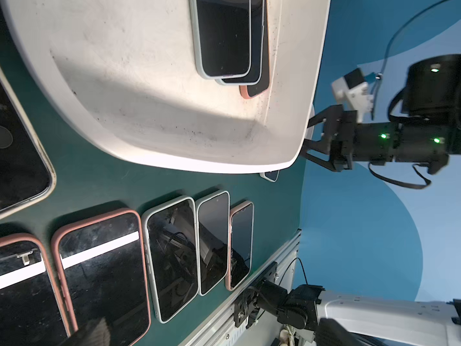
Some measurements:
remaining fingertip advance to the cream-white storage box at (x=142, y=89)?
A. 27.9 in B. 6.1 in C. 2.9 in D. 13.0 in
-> B.
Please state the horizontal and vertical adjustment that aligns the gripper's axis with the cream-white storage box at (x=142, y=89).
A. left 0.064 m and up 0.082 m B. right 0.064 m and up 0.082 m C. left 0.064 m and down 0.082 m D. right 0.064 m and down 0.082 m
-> A.
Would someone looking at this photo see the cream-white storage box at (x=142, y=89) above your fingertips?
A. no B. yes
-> B.
